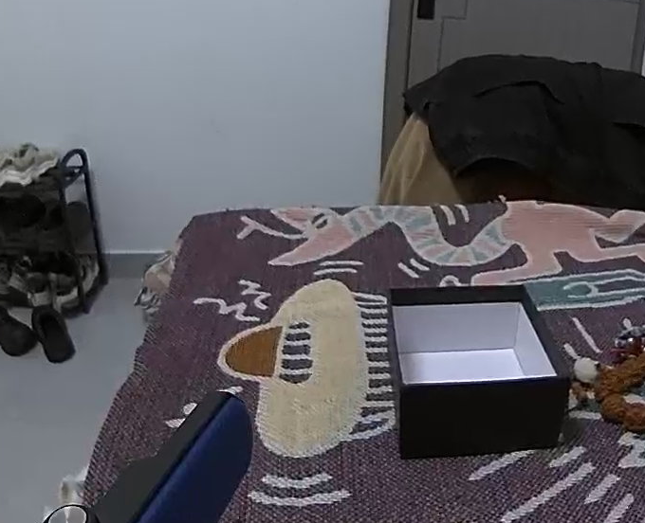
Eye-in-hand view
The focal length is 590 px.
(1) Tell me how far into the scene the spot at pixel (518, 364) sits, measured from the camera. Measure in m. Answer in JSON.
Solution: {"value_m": 0.421}
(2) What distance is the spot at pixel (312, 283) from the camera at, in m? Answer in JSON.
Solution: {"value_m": 0.549}
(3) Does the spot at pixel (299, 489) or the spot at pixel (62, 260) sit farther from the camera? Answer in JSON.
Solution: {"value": "spot at pixel (62, 260)"}
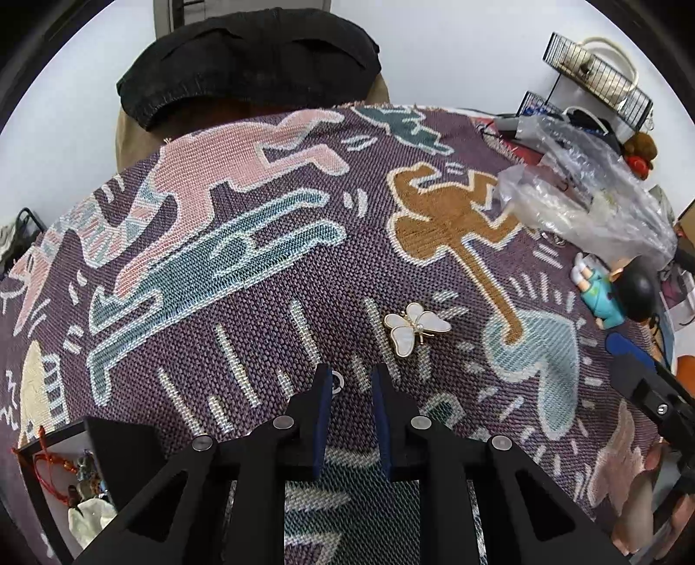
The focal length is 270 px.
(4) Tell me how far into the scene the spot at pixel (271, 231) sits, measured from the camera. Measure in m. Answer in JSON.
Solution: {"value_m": 0.184}
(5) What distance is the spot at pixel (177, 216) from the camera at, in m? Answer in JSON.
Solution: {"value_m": 0.183}
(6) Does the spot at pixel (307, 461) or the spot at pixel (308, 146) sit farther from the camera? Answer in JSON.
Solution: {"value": "spot at pixel (308, 146)"}
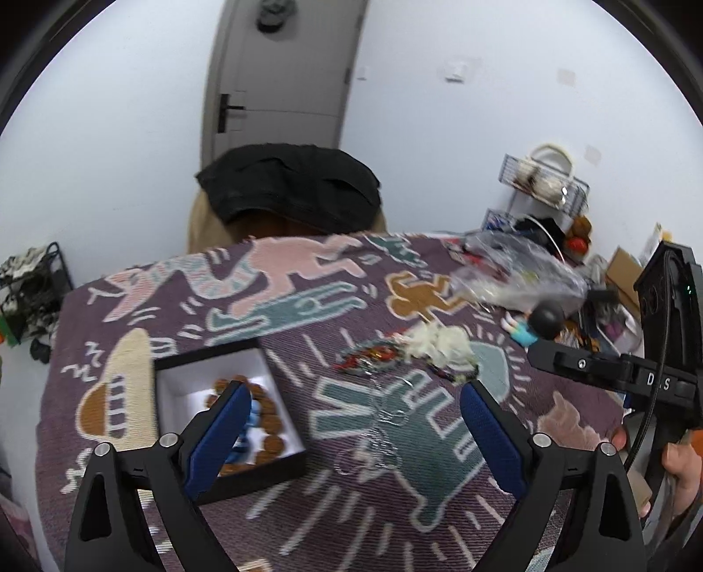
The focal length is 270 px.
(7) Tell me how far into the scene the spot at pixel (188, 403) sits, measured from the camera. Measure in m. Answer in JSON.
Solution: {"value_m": 0.213}
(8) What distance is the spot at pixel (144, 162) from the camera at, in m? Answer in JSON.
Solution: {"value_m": 0.972}
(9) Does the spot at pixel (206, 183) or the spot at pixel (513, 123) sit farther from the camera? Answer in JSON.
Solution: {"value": "spot at pixel (513, 123)"}
